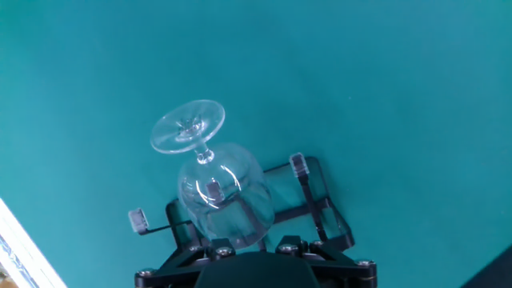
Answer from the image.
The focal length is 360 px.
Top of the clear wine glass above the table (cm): 16.4
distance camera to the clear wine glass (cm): 33.1
